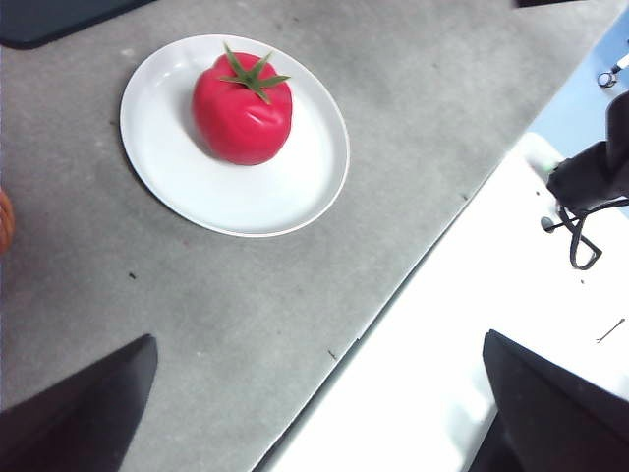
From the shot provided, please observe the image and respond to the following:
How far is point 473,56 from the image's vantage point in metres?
0.541

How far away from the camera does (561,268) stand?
469 millimetres

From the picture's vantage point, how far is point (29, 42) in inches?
13.28

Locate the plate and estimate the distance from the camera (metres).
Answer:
[198, 188], 0.350 metres

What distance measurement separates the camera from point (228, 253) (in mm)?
346

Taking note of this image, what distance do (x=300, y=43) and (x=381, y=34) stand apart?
10.5cm

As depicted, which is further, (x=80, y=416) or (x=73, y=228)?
(x=73, y=228)

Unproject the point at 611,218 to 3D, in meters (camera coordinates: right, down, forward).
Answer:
(0.340, -0.021, 0.527)

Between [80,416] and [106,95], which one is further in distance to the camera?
[106,95]

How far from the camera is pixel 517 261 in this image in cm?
45.1

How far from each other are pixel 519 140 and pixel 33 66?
1.581 feet

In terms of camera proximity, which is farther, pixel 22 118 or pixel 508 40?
pixel 508 40

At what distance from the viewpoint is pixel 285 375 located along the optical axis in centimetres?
33.0

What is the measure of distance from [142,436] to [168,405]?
0.022m

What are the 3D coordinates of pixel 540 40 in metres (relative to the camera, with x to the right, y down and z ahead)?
(0.295, -0.265, 0.606)

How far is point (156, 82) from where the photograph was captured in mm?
362

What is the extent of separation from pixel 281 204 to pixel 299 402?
0.514 feet

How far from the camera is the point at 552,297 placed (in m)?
0.450
